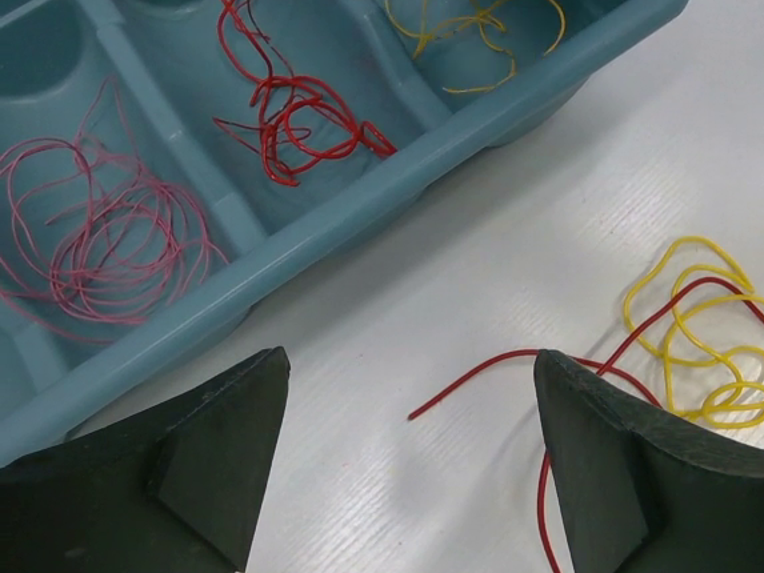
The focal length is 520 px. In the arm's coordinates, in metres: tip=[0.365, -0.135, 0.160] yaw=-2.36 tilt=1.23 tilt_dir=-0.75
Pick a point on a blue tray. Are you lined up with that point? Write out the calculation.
Blue tray: at (70, 35)
Spot straight below the gripper: (449, 419)
Gap right in the image ≈ -0.253 m
Gap up in the image ≈ 0.257 m
Image right, in the arm's axes = (cos(yaw), sin(yaw)) = (cos(-2.36), sin(-2.36)) = (-0.710, -0.704)
Image up, in the arm's axes = (-sin(yaw), cos(yaw)) = (0.704, -0.710)
Move = gap right × image right + gap up × image up = -0.253 × (-0.710, -0.704) + 0.257 × (0.704, -0.710) = (0.361, -0.004) m
New position = tip + move = (0.365, -0.135) + (0.361, -0.004) = (0.726, -0.139) m
Distance to move = √(0.361² + (-0.004)²) = 0.361 m
Lined up (within 0.02 m)? 0.361 ≥ 0.02, so no
